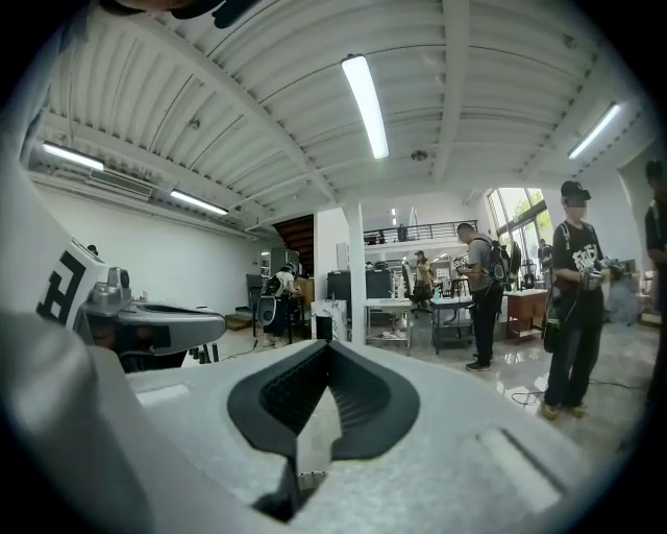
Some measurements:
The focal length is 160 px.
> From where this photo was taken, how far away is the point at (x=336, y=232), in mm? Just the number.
4206
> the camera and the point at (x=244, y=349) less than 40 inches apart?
No
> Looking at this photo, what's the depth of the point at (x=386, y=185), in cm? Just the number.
259.4
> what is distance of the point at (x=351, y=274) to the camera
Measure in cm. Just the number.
268.6
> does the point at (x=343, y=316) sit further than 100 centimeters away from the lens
Yes
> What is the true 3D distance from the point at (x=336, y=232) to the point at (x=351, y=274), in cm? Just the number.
185.8
